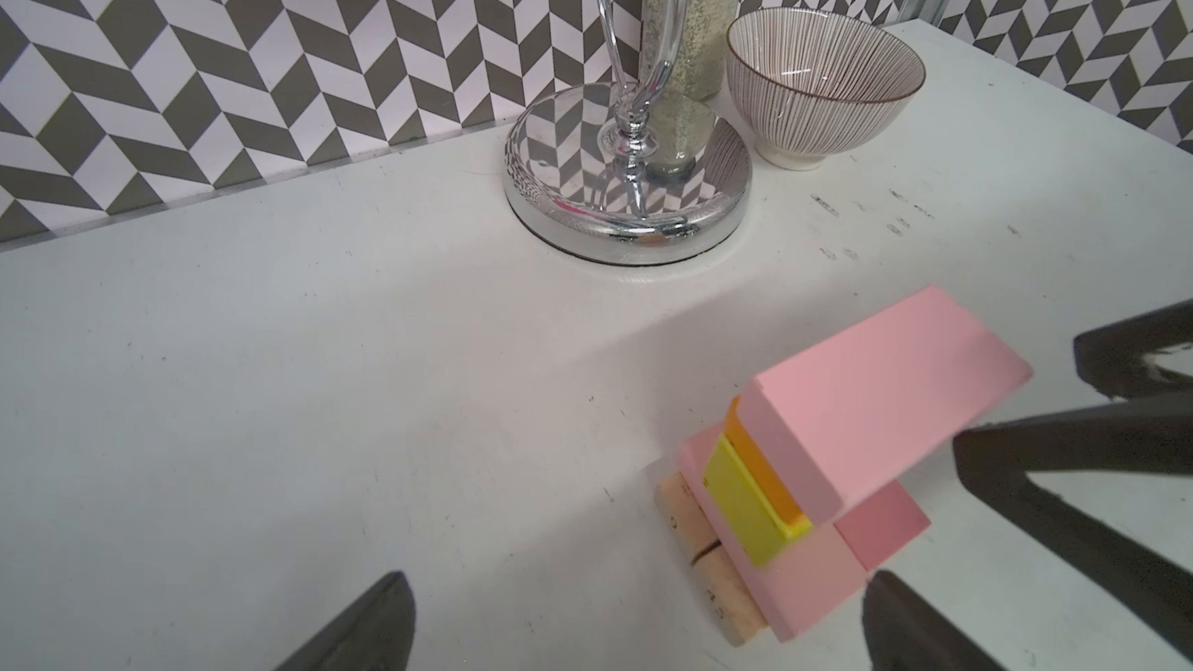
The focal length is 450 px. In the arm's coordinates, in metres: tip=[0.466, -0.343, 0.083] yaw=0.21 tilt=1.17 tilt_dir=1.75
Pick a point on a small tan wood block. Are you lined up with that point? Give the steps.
Small tan wood block: at (740, 620)
Going straight down, the gripper lands at: (618, 653)
Offset right in the image ≈ 0.037 m
Offset up in the image ≈ 0.006 m
Image right, in the arm's axes = (cos(yaw), sin(yaw)) = (cos(0.21), sin(0.21)) = (0.978, 0.208)
Image up, in the arm's axes = (-sin(yaw), cos(yaw)) = (-0.208, 0.978)
Move = offset right × image right + offset up × image up = 0.037 × (0.978, 0.208) + 0.006 × (-0.208, 0.978) = (0.035, 0.014) m
New position = tip + move = (0.466, -0.343) + (0.035, 0.014) = (0.501, -0.329) m
Distance to move = √(0.035² + 0.014²) = 0.038 m
Lined up (within 0.02 m)? 0.038 ≥ 0.02, so no
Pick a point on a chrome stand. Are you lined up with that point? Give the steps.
Chrome stand: at (627, 175)
Going straight down, the gripper lands at: (618, 653)
Offset right in the image ≈ 0.005 m
Offset up in the image ≈ 0.217 m
Image right, in the arm's axes = (cos(yaw), sin(yaw)) = (cos(0.21), sin(0.21)) = (0.978, 0.208)
Image up, in the arm's axes = (-sin(yaw), cos(yaw)) = (-0.208, 0.978)
Move = offset right × image right + offset up × image up = 0.005 × (0.978, 0.208) + 0.217 × (-0.208, 0.978) = (-0.040, 0.213) m
New position = tip + move = (0.466, -0.343) + (-0.040, 0.213) = (0.426, -0.130) m
Distance to move = √((-0.040)² + 0.213²) = 0.217 m
Lined up (within 0.02 m)? 0.217 ≥ 0.02, so no
